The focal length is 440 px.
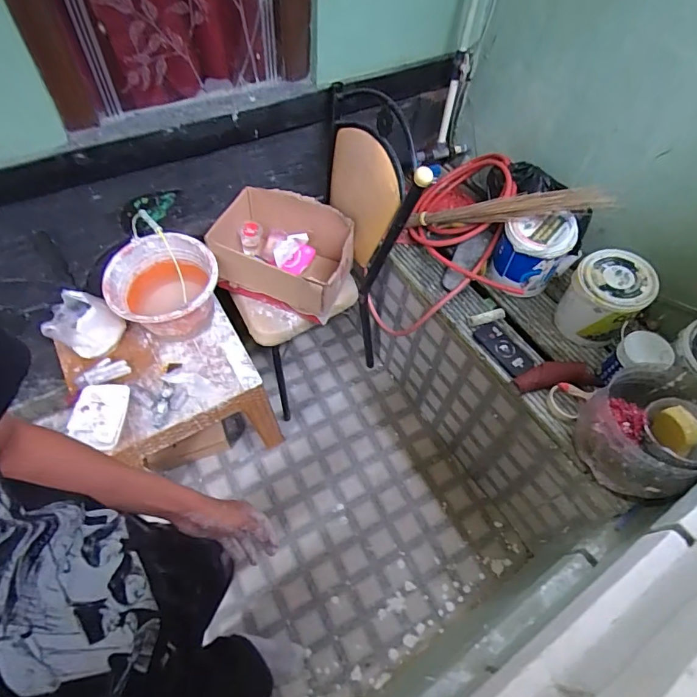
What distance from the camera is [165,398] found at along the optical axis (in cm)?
115.8

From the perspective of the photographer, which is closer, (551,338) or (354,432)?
(551,338)

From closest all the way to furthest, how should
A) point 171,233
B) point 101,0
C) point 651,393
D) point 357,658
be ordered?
point 101,0 → point 651,393 → point 171,233 → point 357,658

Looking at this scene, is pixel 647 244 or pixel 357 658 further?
pixel 357 658

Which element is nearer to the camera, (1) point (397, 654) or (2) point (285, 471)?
(1) point (397, 654)

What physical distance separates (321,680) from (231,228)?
1312 mm

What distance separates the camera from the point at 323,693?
1.231m

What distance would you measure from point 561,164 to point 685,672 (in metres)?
1.204

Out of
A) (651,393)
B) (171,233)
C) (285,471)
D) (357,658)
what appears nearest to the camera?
(651,393)

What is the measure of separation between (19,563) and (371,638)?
1276mm

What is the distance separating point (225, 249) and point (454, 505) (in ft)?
3.797

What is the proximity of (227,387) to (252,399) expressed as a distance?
7.8cm

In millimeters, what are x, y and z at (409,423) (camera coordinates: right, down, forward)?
(228, 281, 1673)

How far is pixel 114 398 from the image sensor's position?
112.2 cm

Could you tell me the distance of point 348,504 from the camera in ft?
4.924

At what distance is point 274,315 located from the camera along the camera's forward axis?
4.177 feet

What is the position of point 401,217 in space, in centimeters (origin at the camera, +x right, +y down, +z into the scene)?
(13.3, -33.1, 111.9)

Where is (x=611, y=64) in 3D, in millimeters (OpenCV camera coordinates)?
(618, -666, 1044)

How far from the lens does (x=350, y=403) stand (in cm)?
170.8

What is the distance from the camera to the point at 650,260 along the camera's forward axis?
111.3 centimetres

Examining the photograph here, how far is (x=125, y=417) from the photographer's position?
113.0 centimetres

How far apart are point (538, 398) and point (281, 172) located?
3.087 ft

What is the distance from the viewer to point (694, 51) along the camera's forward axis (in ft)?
2.953
